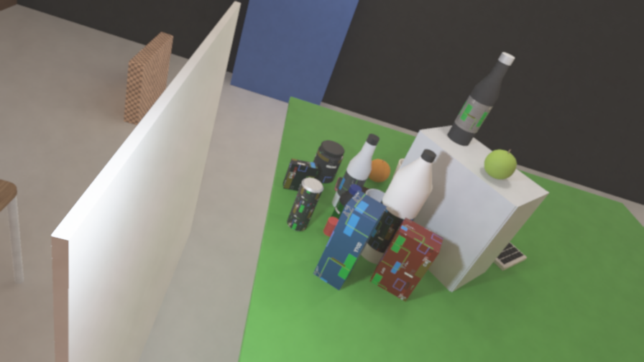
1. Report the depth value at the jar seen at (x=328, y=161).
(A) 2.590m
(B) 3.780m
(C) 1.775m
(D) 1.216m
D
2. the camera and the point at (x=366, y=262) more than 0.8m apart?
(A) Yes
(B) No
A
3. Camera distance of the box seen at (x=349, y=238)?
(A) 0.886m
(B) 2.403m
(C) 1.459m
A
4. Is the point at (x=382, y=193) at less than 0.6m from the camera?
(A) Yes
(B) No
B
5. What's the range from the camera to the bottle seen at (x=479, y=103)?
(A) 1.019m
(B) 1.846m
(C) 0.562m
A
